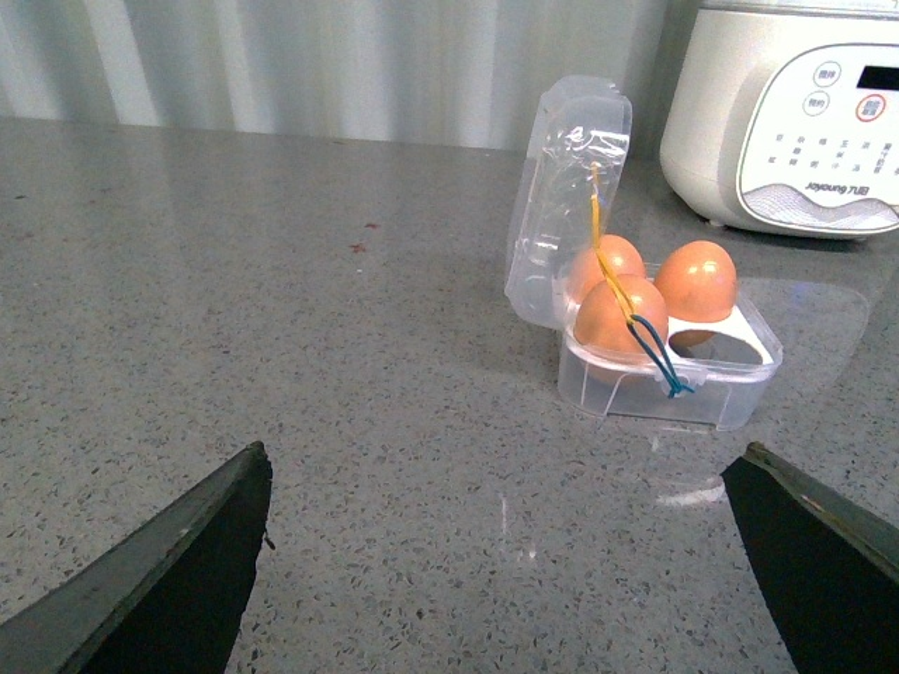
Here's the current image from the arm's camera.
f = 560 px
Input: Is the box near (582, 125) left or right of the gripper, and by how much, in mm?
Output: 45 mm to the right.
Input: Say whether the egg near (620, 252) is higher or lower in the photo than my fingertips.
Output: Higher.
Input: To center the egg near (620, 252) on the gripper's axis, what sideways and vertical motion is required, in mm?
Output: 79 mm to the right and 33 mm down.
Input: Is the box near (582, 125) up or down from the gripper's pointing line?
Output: Up.
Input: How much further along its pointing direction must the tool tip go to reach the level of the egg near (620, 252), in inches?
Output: About 7.7 in.
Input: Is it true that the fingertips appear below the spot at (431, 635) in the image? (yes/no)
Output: No.
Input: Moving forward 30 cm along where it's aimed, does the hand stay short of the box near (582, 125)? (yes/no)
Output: No.
